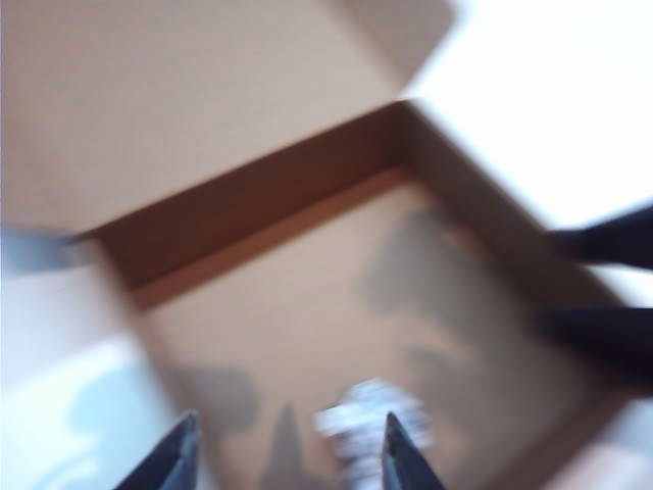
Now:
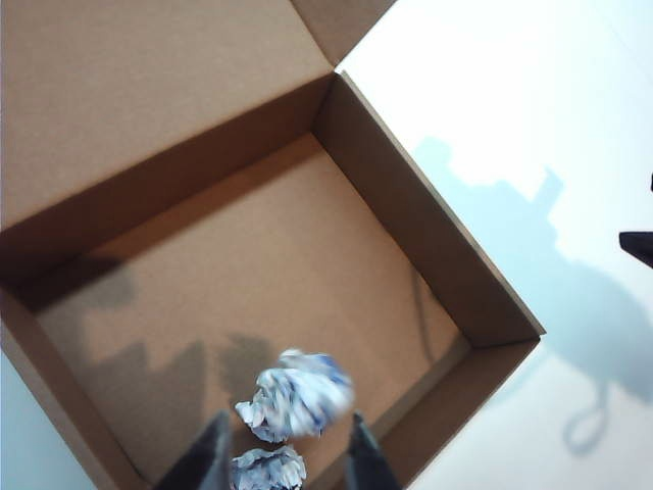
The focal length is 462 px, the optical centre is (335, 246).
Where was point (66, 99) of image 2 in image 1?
[182, 123]
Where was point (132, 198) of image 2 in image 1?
[229, 211]
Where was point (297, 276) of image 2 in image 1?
[383, 296]
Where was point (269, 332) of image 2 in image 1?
[353, 350]
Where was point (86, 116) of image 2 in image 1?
[196, 136]
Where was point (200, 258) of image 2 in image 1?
[288, 275]
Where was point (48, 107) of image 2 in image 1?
[166, 130]
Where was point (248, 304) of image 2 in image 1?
[332, 321]
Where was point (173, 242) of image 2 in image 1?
[265, 260]
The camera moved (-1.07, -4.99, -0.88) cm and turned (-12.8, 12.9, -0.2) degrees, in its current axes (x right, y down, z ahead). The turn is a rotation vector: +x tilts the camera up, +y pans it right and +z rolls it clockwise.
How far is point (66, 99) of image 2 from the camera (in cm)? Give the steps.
In image 1: (182, 123)
Lens distortion: small
With the camera's turn undone = (182, 123) rotated by (12.8, -12.9, 0.2) degrees = (32, -21)
Disparity in y = -21 - 99 = -120 px
Pixels from centre = -21 - 246 = -267 px
Depth = (focal length · move down - pixels from centre · move ahead) / disparity = (462 · (-4.99) - (-267) · (-0.88)) / (-120) = (-2305.38 - 234.96) / (-120) = -2540.34 / (-120) = 21.2 cm
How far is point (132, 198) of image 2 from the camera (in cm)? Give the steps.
In image 1: (229, 211)
Lens distortion: small
With the camera's turn undone = (229, 211) rotated by (12.8, -12.9, 0.2) degrees = (103, 95)
Disparity in y = 95 - 198 = -103 px
Pixels from centre = 95 - 246 = -151 px
Depth = (focal length · move down - pixels from centre · move ahead) / disparity = (462 · (-4.99) - (-151) · (-0.88)) / (-103) = (-2305.38 - 132.88) / (-103) = -2438.26 / (-103) = 23.7 cm
